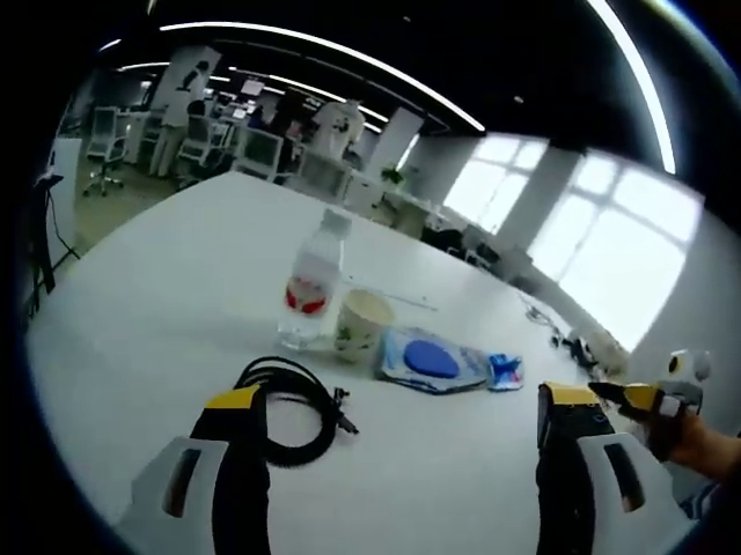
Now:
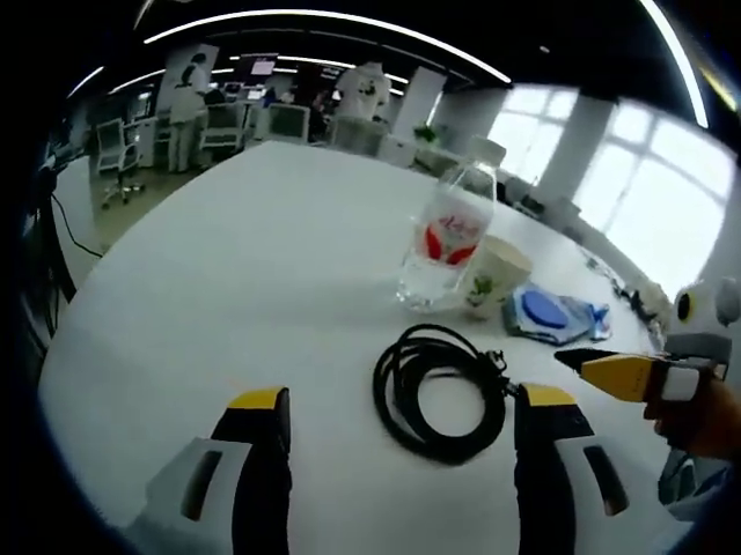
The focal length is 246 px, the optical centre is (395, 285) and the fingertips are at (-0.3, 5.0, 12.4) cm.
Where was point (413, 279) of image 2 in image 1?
[284, 322]
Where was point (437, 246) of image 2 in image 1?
[292, 298]
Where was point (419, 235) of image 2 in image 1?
[285, 287]
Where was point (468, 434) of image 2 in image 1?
[300, 446]
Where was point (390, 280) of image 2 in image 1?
[278, 320]
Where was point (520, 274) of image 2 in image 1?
[373, 326]
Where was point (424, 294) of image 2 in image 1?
[292, 335]
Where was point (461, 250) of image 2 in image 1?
[311, 303]
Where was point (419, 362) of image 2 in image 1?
[270, 386]
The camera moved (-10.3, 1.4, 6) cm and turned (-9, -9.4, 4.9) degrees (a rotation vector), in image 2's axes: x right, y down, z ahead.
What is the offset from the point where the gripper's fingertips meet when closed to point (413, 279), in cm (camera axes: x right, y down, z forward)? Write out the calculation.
Match in image 1: (284, 322)
Lens distortion: too large to triangulate
Depth ≈ 23.1 cm
Right of the camera = (x - centre x) × depth / focal length = (413 - 395) × 23.1 / 246 = 1.7 cm
Down from the camera = (y - centre y) × depth / focal length = (279 - 285) × 23.1 / 246 = -0.6 cm
Offset = (right, down, depth) - fingertips = (1.7, -0.6, 23.1) - (-0.3, 5.0, 12.4) = (2.0, -5.6, 10.7) cm
If I closed now, would that point be between the fingertips? no
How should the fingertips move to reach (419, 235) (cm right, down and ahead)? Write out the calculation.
Match in image 1: (285, 287)
Lens distortion: too large to triangulate
Depth ≈ 21.2 cm
Right of the camera = (x - centre x) × depth / focal length = (419 - 395) × 21.2 / 246 = 2.1 cm
Down from the camera = (y - centre y) × depth / focal length = (235 - 285) × 21.2 / 246 = -4.3 cm
Offset = (right, down, depth) - fingertips = (2.1, -4.3, 21.2) - (-0.3, 5.0, 12.4) = (2.4, -9.3, 8.8) cm
If I closed now, would that point be between the fingertips? no
